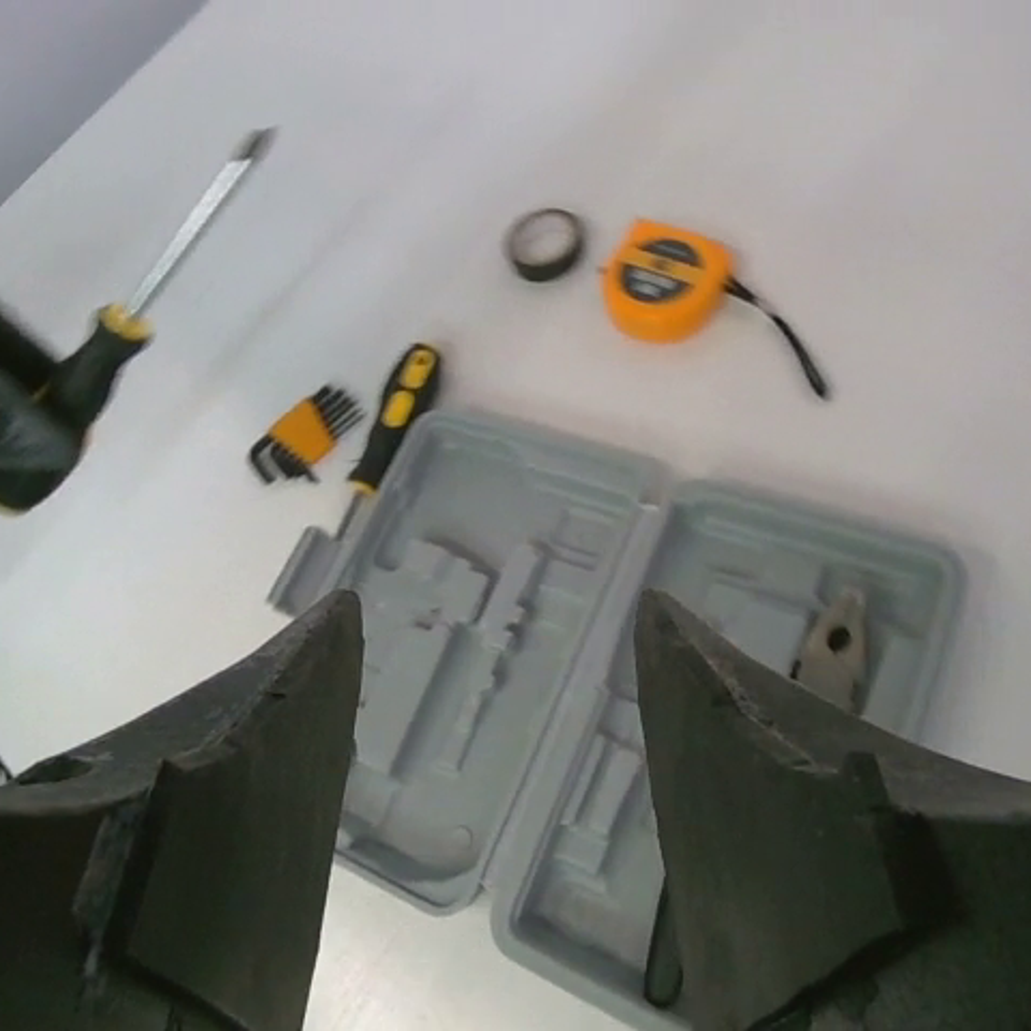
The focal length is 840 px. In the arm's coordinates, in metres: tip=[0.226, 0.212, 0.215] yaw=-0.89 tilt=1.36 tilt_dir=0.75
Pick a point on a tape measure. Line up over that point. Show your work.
Tape measure: pixel (669, 278)
Spot straight below the gripper: (652, 782)
Error right in the image ≈ 0.029 m
Error up in the image ≈ 0.234 m
Image right, in the arm's axes = (cos(yaw), sin(yaw)) = (cos(-0.89), sin(-0.89)) = (0.629, -0.777)
Image up, in the arm's axes = (-sin(yaw), cos(yaw)) = (0.777, 0.629)
Move = error right × image right + error up × image up = 0.029 × (0.629, -0.777) + 0.234 × (0.777, 0.629) = (0.200, 0.125) m
Goal = tip + move = (0.226, 0.212) + (0.200, 0.125) = (0.426, 0.337) m
Length of the move = √(0.200² + 0.125²) = 0.236 m
Lined up before the move (within 0.02 m)? 0.236 ≥ 0.02, so no
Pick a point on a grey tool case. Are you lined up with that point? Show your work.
Grey tool case: pixel (503, 557)
Spot straight below the gripper: (652, 782)
Error right in the image ≈ -0.059 m
Error up in the image ≈ 0.102 m
Image right, in the arm's axes = (cos(yaw), sin(yaw)) = (cos(-0.89), sin(-0.89)) = (0.629, -0.777)
Image up, in the arm's axes = (-sin(yaw), cos(yaw)) = (0.777, 0.629)
Move = error right × image right + error up × image up = -0.059 × (0.629, -0.777) + 0.102 × (0.777, 0.629) = (0.042, 0.110) m
Goal = tip + move = (0.226, 0.212) + (0.042, 0.110) = (0.268, 0.322) m
Length of the move = √(0.042² + 0.110²) = 0.118 m
Lined up (within 0.02 m)? 0.118 ≥ 0.02, so no
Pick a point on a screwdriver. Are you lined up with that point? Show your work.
Screwdriver: pixel (82, 381)
Spot straight below the gripper: (652, 782)
Error right in the image ≈ -0.150 m
Error up in the image ≈ 0.104 m
Image right, in the arm's axes = (cos(yaw), sin(yaw)) = (cos(-0.89), sin(-0.89)) = (0.629, -0.777)
Image up, in the arm's axes = (-sin(yaw), cos(yaw)) = (0.777, 0.629)
Move = error right × image right + error up × image up = -0.150 × (0.629, -0.777) + 0.104 × (0.777, 0.629) = (-0.014, 0.182) m
Goal = tip + move = (0.226, 0.212) + (-0.014, 0.182) = (0.212, 0.394) m
Length of the move = √((-0.014)² + 0.182²) = 0.183 m
Lined up (within 0.02 m)? 0.183 ≥ 0.02, so no
